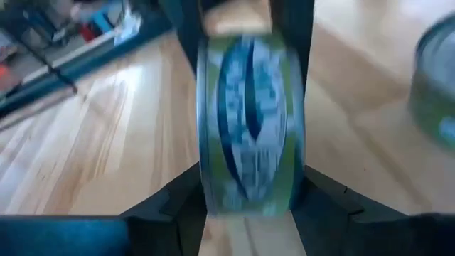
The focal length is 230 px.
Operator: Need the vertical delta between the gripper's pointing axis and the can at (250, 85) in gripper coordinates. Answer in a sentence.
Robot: Moving 0.044 m up aligns it.
